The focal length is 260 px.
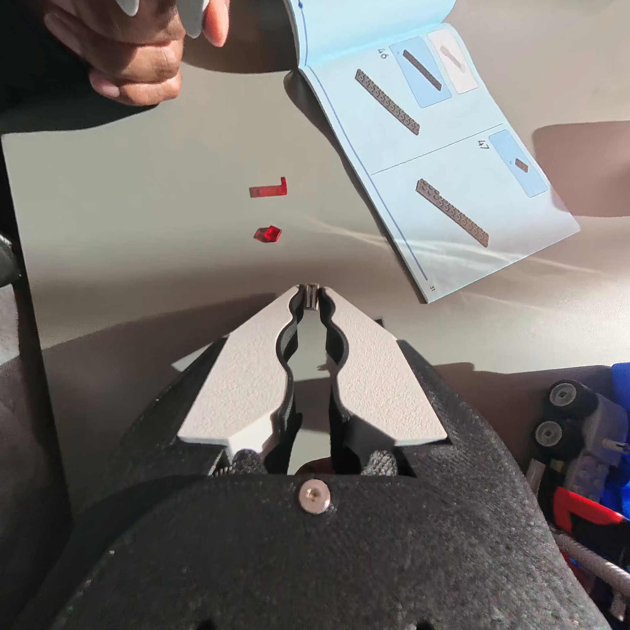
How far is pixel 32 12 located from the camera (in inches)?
5.84

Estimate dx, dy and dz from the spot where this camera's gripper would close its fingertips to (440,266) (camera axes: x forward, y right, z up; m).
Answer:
(0.021, 0.084, 0.017)

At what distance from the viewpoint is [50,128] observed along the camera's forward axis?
0.176 meters

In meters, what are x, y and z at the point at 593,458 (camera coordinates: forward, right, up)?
(0.136, 0.143, -0.074)

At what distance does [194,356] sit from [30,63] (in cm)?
22.5

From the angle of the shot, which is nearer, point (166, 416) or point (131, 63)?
point (166, 416)

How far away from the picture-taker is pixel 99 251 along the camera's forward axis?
0.534 feet

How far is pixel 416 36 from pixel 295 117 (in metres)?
0.118

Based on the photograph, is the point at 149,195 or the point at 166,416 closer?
the point at 166,416

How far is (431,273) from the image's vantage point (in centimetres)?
17.2

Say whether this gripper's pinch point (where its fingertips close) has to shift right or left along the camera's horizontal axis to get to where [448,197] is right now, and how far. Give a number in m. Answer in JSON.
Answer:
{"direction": "right", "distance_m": 0.095}

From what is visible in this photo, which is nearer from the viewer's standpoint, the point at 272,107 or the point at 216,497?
the point at 216,497

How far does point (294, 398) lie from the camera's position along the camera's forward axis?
15.3cm

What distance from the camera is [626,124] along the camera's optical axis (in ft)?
0.678

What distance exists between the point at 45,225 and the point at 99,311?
0.067 m

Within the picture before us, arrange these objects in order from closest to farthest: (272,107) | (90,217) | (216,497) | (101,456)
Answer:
1. (216,497)
2. (101,456)
3. (90,217)
4. (272,107)

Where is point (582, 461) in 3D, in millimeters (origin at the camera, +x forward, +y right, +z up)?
(136, 138, -75)

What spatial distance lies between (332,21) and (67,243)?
22.7 cm

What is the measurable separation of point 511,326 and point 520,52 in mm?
229

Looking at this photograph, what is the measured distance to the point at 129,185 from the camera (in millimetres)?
172

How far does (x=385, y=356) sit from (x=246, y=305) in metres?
0.100

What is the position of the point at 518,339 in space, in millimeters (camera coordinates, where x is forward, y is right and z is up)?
(168, 129, -15)

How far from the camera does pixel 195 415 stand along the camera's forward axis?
0.069 m

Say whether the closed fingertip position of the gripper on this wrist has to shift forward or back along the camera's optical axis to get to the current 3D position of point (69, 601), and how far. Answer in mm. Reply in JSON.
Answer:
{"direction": "back", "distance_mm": 113}

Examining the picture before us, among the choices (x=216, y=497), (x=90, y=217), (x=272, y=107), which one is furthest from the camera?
(x=272, y=107)

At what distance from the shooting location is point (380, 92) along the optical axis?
19.5 centimetres

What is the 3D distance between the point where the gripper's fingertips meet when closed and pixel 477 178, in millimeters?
148
